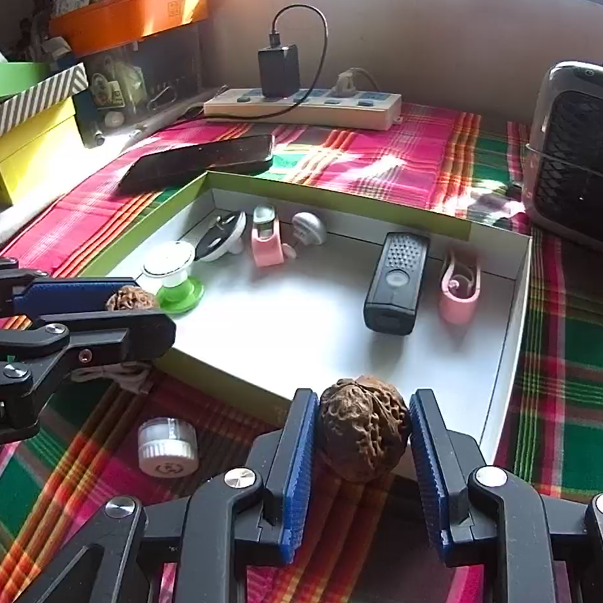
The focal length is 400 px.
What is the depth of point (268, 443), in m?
0.09
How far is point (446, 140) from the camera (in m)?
0.41
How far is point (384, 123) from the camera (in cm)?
42.1
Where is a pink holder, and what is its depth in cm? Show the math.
Pixel: (462, 278)
Edge pixels: (440, 284), (479, 292)
Apparent size = sqrt((479 - 440)^2 + (292 - 284)^2) = 40 px
Physical size: about 2.3 cm
Depth = focal length * physical size / apparent size = 400 * 2.3 / 40 = 23.0 cm
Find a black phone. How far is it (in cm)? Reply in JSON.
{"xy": [248, 155], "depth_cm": 36.2}
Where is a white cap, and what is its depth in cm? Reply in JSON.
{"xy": [168, 453], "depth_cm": 14.2}
